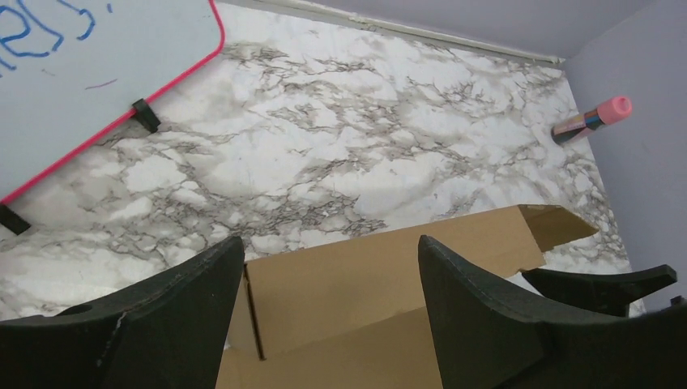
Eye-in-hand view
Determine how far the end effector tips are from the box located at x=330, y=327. 0.097m.
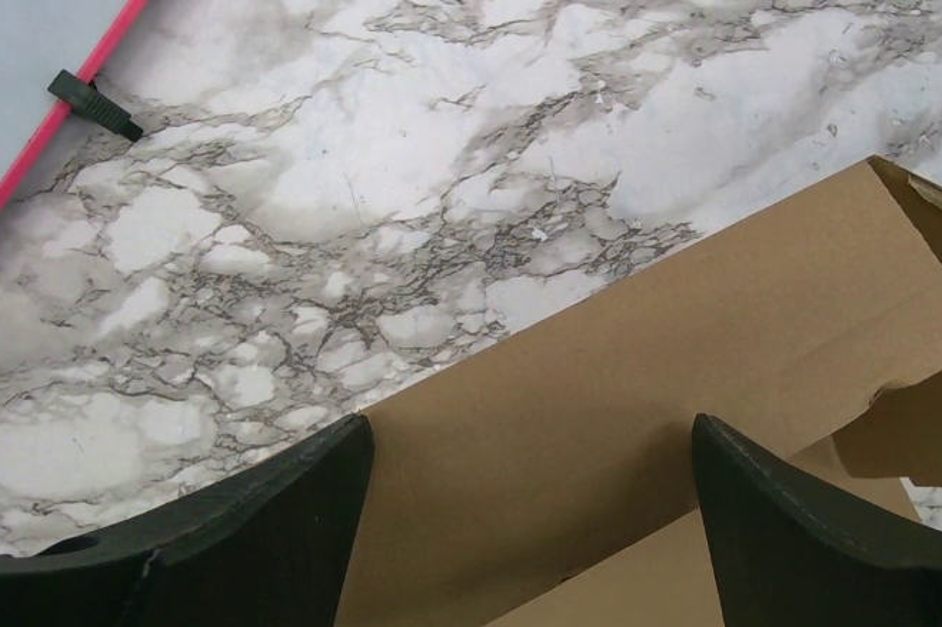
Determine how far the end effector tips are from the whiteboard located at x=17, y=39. 0.320m.
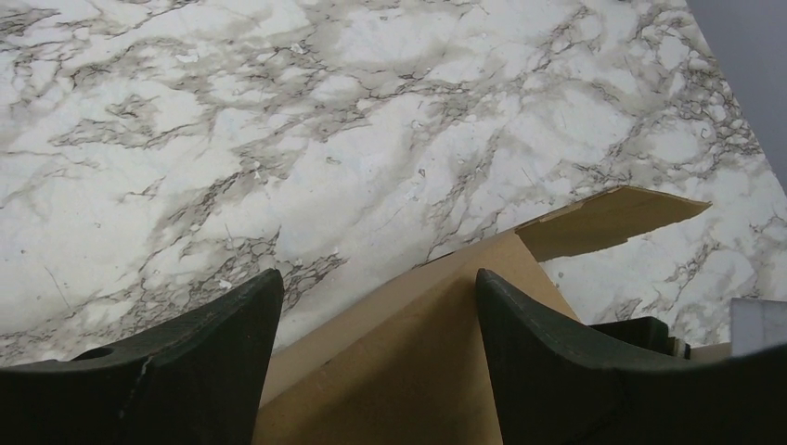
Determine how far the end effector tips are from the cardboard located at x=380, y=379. 0.036m.
